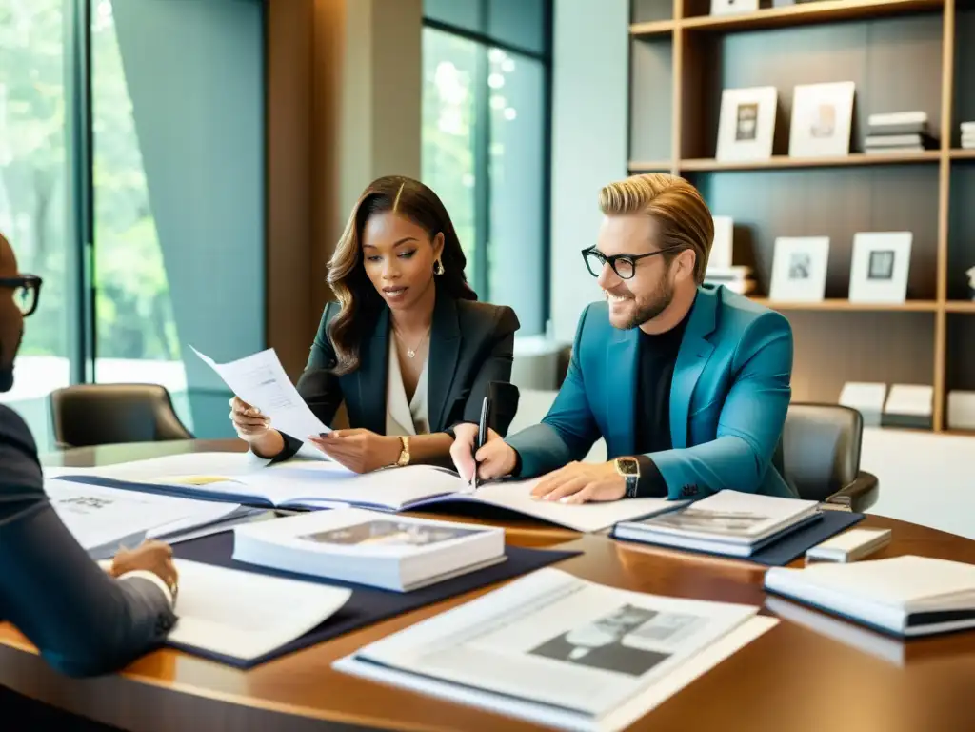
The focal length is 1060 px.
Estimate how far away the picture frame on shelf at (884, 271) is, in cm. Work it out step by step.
Endpoints: (880, 231), (880, 303)
Physical size ≈ 27.9 cm
Size in pixels = 303 − 231 = 72 px
Distance from the camera = focal length × physical size / size in pixels = 1060 × 27.9 / 72 = 410.8 cm
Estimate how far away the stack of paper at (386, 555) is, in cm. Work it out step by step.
Endpoints: (234, 529), (495, 563)
Physical size ≈ 33.2 cm
Size in pixels = √((495 − 234)² + (563 − 529)²) = 263 px
Distance from the camera = focal length × physical size / size in pixels = 1060 × 33.2 / 263 = 133.8 cm
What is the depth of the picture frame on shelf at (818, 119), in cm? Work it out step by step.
Endpoints: (822, 82), (822, 157)
Physical size ≈ 29.7 cm
Size in pixels = 157 − 82 = 75 px
Distance from the camera = focal length × physical size / size in pixels = 1060 × 29.7 / 75 = 419.8 cm
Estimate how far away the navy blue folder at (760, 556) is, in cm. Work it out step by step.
Endpoints: (623, 541), (860, 514)
Physical size ≈ 35.0 cm
Size in pixels = √((860 − 623)² + (541 − 514)²) = 239 px
Distance from the camera = focal length × physical size / size in pixels = 1060 × 35.0 / 239 = 155.2 cm
